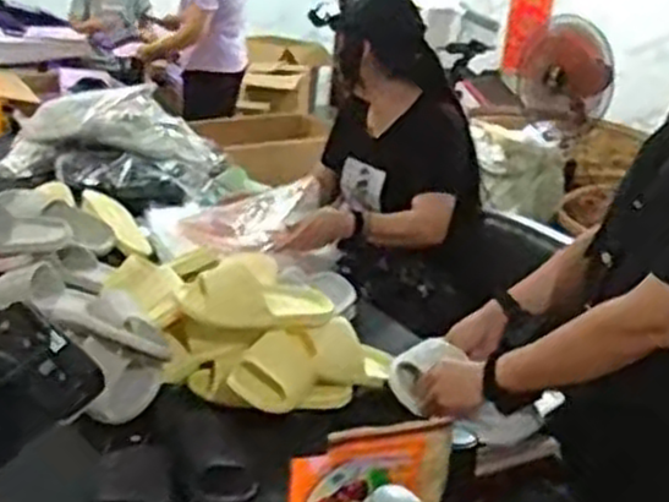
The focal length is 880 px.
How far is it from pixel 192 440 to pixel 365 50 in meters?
1.043

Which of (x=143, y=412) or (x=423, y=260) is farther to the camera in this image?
(x=423, y=260)

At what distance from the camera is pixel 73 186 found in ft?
5.984

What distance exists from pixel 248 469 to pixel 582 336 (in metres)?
0.446

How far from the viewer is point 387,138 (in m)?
1.954

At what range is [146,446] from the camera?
1095mm

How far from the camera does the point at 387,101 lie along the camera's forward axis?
194.6 cm

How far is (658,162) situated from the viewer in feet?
3.796

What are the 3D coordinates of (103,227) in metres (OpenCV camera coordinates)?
(-0.449, -0.047, 1.693)

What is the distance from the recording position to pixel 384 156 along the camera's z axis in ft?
6.507

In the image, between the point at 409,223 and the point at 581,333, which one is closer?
the point at 581,333

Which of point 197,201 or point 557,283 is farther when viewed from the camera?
point 197,201

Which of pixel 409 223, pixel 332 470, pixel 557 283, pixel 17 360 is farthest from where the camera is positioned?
pixel 409 223

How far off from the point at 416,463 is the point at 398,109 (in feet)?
3.451

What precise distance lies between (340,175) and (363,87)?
22.2 centimetres

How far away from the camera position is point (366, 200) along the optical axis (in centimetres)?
199.7

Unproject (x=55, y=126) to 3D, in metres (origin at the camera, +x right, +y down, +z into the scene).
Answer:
(-0.645, -0.288, 2.013)

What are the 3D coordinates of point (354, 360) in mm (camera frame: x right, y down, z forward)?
(28, 159, 1283)

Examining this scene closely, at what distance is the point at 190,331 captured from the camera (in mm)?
1274

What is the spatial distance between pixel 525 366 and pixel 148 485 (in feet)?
1.630

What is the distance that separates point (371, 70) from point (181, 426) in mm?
1046

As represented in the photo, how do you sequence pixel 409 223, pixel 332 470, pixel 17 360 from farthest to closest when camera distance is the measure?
1. pixel 409 223
2. pixel 332 470
3. pixel 17 360

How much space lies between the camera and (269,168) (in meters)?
2.897
